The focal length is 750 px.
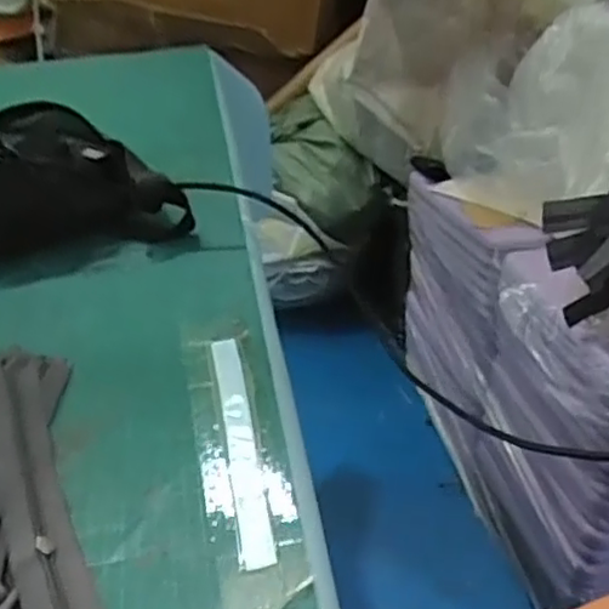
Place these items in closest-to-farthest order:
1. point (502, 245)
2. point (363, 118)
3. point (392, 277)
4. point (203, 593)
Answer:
point (203, 593) < point (502, 245) < point (363, 118) < point (392, 277)

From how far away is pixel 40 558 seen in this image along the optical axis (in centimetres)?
44.4

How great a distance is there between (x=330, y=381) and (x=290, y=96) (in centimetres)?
62.9

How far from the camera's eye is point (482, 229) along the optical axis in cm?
121.7

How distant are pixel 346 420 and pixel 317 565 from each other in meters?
1.03

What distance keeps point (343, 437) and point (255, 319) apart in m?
0.86

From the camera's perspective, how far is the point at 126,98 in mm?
1149

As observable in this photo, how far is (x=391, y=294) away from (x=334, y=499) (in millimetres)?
521

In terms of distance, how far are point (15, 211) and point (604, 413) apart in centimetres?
68.5

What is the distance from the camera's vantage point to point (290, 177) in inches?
64.09

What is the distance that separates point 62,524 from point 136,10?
1414 mm

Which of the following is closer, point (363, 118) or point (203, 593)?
point (203, 593)

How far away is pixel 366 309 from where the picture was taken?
171.7 cm

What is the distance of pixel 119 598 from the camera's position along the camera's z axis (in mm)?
430

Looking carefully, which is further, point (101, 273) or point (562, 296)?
point (562, 296)

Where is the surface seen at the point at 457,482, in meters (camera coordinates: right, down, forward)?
(0.296, 0.342, 1.388)

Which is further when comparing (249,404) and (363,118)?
(363,118)

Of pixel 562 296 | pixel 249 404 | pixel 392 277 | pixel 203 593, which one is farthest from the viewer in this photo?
pixel 392 277

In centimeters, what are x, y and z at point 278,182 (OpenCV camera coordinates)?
(-4.7, -24.2, 164.6)

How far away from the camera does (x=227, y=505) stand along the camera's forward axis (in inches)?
18.71

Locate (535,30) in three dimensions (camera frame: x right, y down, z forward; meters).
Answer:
(0.458, -0.523, 1.542)

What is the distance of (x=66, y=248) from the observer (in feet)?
2.34

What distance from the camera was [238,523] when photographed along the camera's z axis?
0.46m
